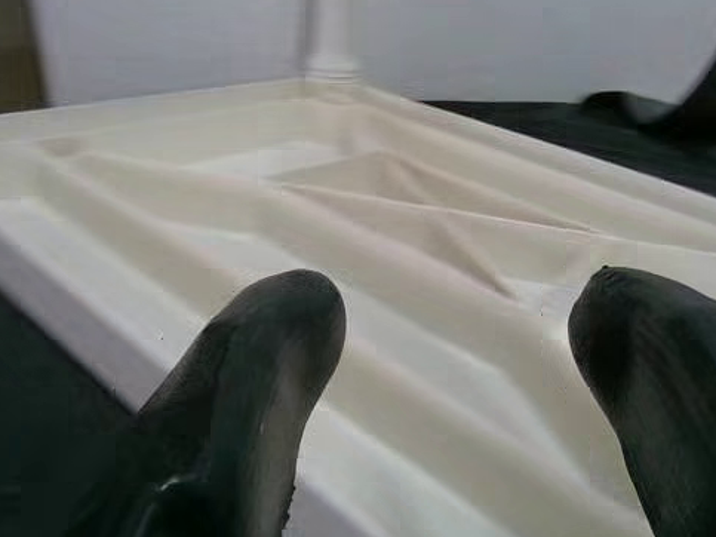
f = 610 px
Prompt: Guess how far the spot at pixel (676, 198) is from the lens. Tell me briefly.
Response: 311 millimetres.

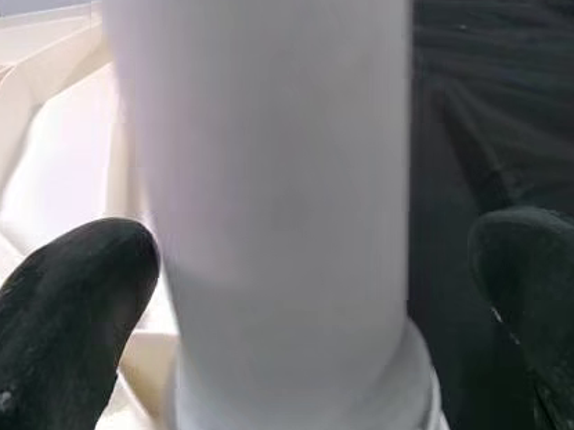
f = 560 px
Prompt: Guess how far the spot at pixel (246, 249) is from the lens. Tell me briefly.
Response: 75 millimetres.

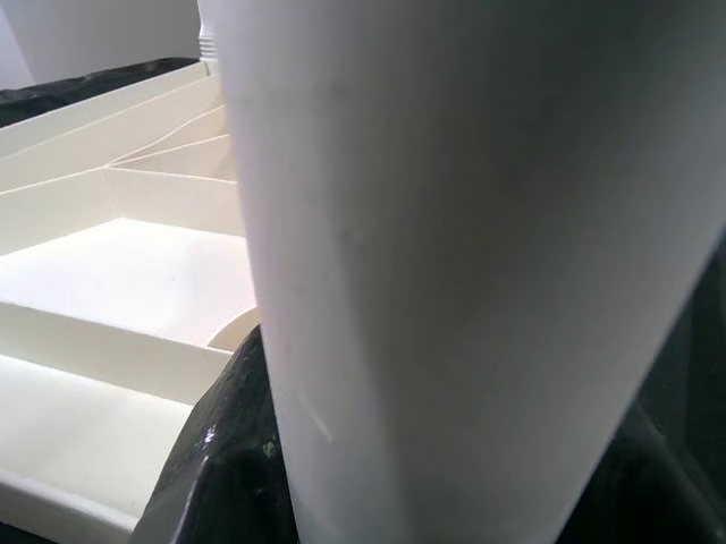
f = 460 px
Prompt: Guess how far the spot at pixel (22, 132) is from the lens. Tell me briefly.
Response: 270 millimetres.

